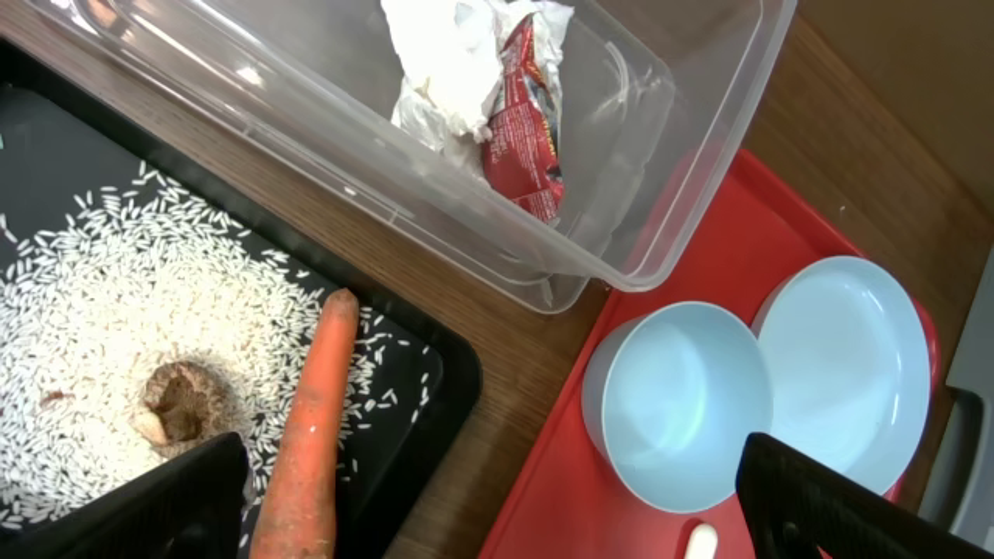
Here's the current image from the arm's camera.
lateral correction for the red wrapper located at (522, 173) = right
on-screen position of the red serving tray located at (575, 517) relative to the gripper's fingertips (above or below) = below
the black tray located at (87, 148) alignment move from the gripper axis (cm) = left: 19.0 and up: 2.6
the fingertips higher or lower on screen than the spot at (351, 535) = higher
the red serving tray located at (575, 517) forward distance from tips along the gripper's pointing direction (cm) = 14.3
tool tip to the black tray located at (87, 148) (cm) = 25.2
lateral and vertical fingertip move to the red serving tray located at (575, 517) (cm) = right: 4.8 and down: 19.6
